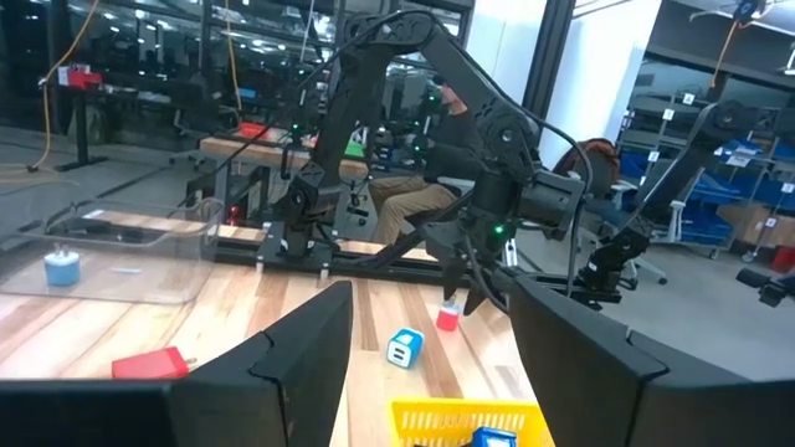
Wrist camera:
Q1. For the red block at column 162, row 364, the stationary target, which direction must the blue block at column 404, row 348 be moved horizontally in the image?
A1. left

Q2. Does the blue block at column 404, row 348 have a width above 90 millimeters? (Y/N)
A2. N

